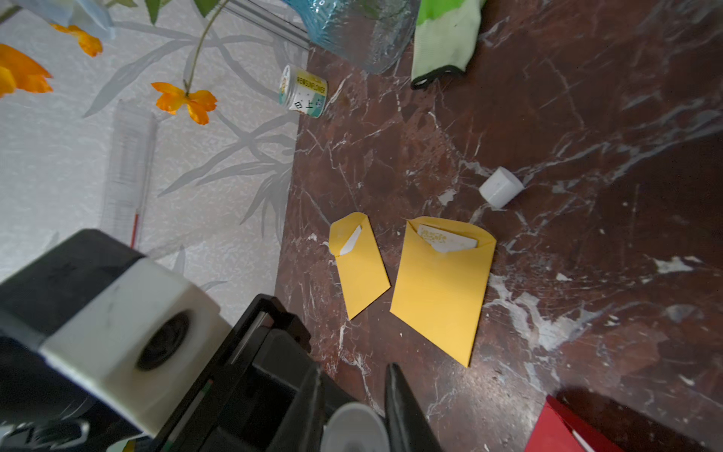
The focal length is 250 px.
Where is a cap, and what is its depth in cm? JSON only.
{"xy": [501, 191], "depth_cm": 20.2}
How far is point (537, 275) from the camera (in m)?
0.192
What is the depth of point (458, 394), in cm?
23.6
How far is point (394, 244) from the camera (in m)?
0.330
